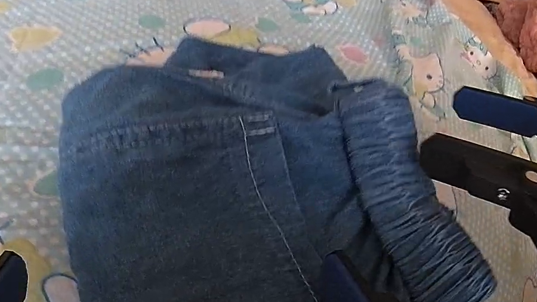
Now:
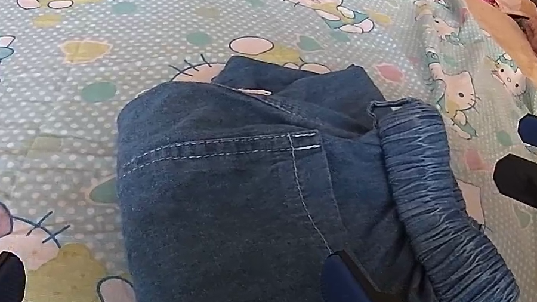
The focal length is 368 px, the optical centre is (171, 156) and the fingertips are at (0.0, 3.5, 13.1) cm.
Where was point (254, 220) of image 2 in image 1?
[203, 211]
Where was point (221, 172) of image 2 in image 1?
[166, 159]
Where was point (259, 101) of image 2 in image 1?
[208, 83]
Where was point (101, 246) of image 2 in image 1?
[44, 242]
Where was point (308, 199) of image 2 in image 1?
[263, 187]
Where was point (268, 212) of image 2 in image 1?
[218, 202]
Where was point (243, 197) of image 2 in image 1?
[191, 187]
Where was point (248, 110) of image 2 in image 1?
[197, 92]
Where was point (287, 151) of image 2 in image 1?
[238, 136]
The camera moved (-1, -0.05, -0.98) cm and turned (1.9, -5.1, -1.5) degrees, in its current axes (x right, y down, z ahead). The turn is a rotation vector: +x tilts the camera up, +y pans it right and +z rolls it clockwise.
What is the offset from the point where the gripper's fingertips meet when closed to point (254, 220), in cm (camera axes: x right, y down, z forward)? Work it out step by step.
Same point in image 1: (203, 211)
Lens distortion: too large to triangulate
Estimated depth ≈ 13.5 cm
Right of the camera ≈ 3.2 cm
Down from the camera ≈ 2.4 cm
Offset = (right, down, depth) − fingertips = (3.2, 2.4, 13.5) − (0.0, 3.5, 13.1) = (3.2, -1.1, 0.4) cm
Would the fingertips close on that exact spot? maybe
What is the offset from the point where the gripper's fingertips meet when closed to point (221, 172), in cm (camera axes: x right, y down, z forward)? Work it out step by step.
Same point in image 1: (166, 159)
Lens distortion: small
Corrected for the turn = (166, 159) rotated by (-1.9, 5.1, 1.5) degrees = (199, 172)
Parallax in x = 199 − 221 = -22 px
Pixels from centre = 199 − 171 = 28 px
Depth = (focal length × move right − pixels from centre × move ahead) / parallax = (368 × (-1) − 28 × (-0.98)) / (-22) = (-368 − (-27.44)) / (-22) = -340.56 / (-22) = 15.5 cm
Right of the camera = (x − centre x) × depth / focal length = (221 − 171) × 15.5 / 368 = 2.1 cm
Down from the camera = (y − centre y) × depth / focal length = (172 − 156) × 15.5 / 368 = 0.7 cm
Offset = (right, down, depth) − fingertips = (2.1, 0.7, 15.5) − (0.0, 3.5, 13.1) = (2.1, -2.8, 2.4) cm
Would the fingertips close on that exact spot? no
